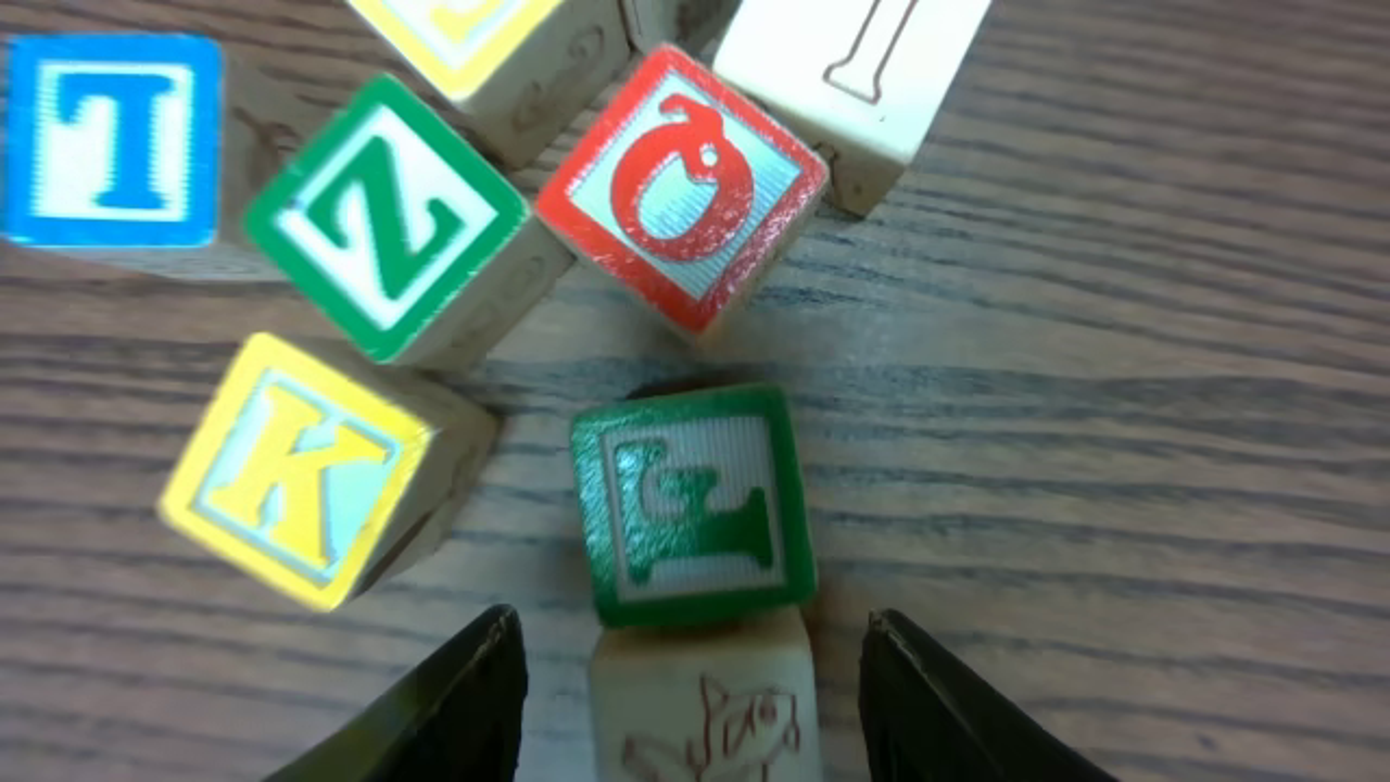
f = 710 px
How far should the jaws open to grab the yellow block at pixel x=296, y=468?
It measures about 3.0 cm.
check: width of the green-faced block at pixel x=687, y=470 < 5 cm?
Yes.
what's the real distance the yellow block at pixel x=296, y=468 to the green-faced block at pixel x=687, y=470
approx 5.3 cm
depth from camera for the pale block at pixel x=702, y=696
About 8.9 cm from the camera.
